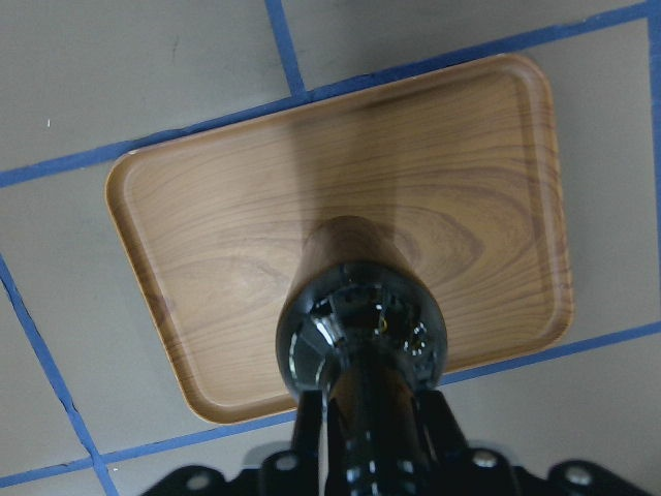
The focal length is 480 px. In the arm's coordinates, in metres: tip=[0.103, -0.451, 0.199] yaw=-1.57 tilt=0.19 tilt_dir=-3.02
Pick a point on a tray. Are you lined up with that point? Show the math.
Tray: at (444, 155)
Where the gripper would land: (343, 248)
Offset right in the picture ≈ 0.072 m
Offset up in the picture ≈ 0.067 m
Picture right, in the arm's axes = (cos(yaw), sin(yaw)) = (cos(-1.57), sin(-1.57)) = (0.001, -1.000)
Picture up, in the arm's axes = (-sin(yaw), cos(yaw)) = (1.000, 0.001)
Move = offset right × picture right + offset up × picture up = 0.072 × (0.001, -1.000) + 0.067 × (1.000, 0.001) = (0.067, -0.072) m
New position = tip + move = (0.103, -0.451) + (0.067, -0.072) = (0.170, -0.523) m
Length of the move = √(0.067² + (-0.072)²) = 0.098 m
Lined up (within 0.02 m)? 0.098 ≥ 0.02, so no
